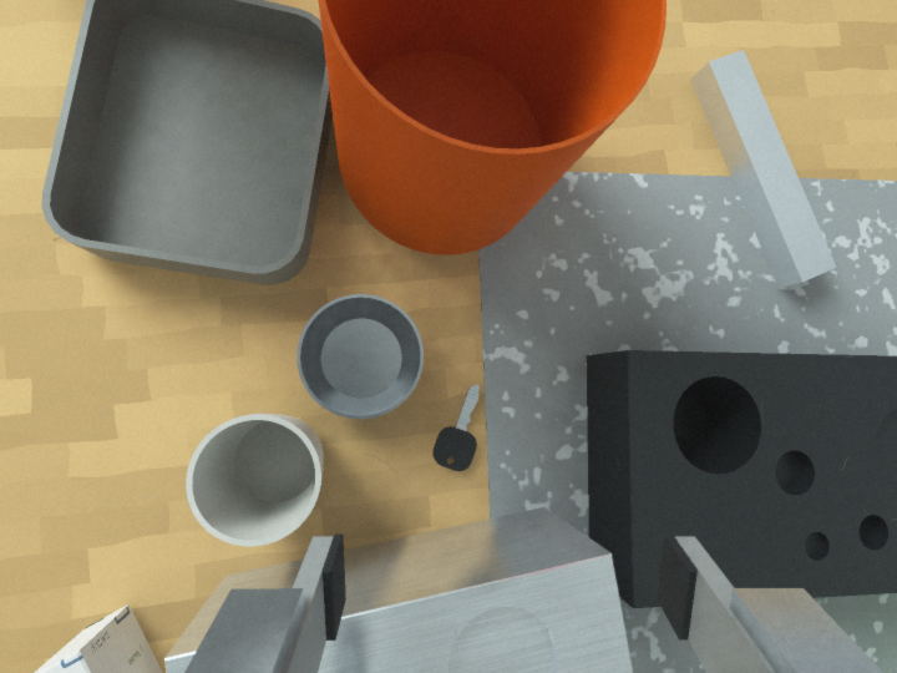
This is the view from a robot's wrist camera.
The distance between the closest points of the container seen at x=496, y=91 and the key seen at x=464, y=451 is 0.063 meters.
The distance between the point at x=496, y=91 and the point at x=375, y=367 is 0.147 meters.
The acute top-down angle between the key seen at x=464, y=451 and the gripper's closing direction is 70 deg.
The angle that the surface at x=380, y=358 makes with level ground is 0 deg.
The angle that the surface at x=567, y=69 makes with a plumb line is 0 deg.
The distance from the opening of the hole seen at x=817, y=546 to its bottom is 0.004 meters.
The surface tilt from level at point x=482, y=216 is 90 deg.
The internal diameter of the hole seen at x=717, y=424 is 0.041 meters.
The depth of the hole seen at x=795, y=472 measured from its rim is 0.008 meters.
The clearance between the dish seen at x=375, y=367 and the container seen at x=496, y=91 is 0.031 meters.
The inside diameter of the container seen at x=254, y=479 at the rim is 0.042 meters.
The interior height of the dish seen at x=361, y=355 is 0.018 meters.
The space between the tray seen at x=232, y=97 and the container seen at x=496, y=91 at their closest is 0.004 meters.
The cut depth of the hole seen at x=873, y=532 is 0.008 meters.
